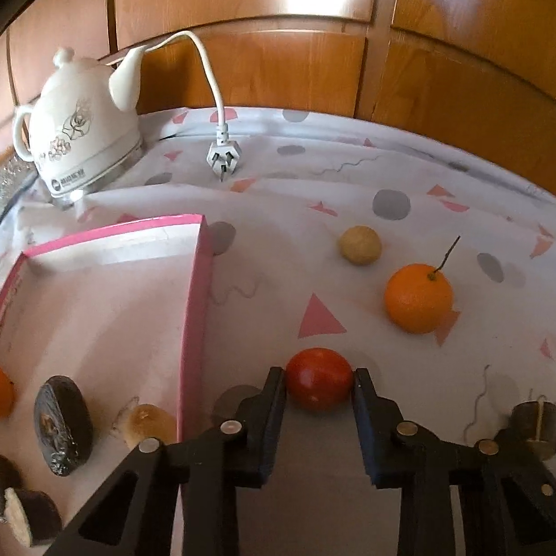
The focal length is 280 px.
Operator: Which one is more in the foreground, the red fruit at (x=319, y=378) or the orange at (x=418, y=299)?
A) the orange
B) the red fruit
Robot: B
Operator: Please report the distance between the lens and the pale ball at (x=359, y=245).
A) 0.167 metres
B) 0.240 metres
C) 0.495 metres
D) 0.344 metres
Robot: A
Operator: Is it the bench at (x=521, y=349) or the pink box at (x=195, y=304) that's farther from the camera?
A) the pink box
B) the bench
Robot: B
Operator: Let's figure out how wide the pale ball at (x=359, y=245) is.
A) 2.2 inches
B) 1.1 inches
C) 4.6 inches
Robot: B
